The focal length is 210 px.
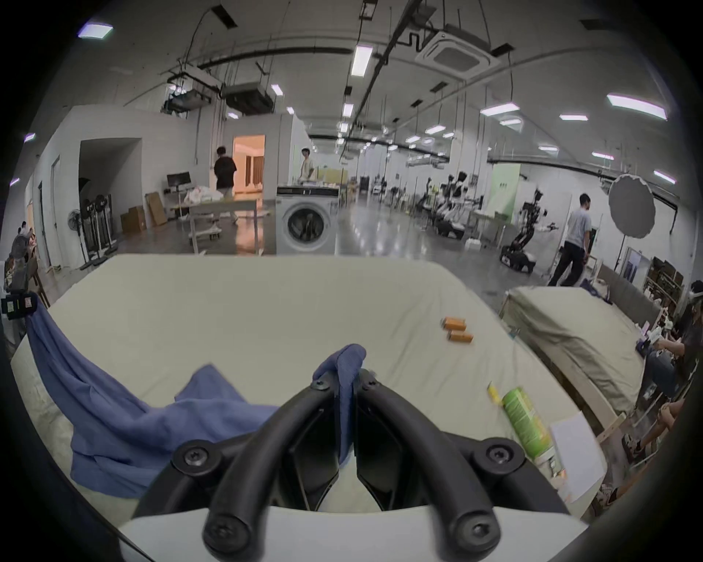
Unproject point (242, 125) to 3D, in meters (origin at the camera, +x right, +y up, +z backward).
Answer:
(-3.511, 4.998, -4.821)

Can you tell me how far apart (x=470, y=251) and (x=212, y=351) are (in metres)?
4.23

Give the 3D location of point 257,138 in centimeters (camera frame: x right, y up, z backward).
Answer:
(-308.5, 468.3, -528.3)

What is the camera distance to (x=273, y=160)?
556.1 centimetres

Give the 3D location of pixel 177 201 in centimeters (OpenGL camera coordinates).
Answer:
(-488.6, 225.9, -419.0)

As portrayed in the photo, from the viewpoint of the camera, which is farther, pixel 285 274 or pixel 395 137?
pixel 395 137

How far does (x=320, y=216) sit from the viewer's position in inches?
75.54

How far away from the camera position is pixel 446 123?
582.5 cm

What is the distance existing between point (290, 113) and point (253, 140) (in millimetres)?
1501

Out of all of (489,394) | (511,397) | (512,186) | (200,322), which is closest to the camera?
(511,397)

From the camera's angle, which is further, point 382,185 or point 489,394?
point 382,185

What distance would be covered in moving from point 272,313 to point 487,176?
307.72 inches

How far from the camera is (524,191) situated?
3.35m

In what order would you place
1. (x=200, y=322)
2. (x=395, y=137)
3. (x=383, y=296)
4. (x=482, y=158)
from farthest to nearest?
(x=395, y=137) > (x=482, y=158) > (x=383, y=296) > (x=200, y=322)

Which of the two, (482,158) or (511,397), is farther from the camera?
(482,158)

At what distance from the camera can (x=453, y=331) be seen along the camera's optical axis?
52.3 centimetres

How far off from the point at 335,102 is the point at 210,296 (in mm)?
8887

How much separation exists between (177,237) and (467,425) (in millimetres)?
4495

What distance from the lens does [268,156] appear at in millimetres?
5486

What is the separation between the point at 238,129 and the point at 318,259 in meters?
7.13

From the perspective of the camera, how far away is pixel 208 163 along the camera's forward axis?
4.61 metres

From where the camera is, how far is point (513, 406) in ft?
0.93

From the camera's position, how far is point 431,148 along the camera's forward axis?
659.7 centimetres
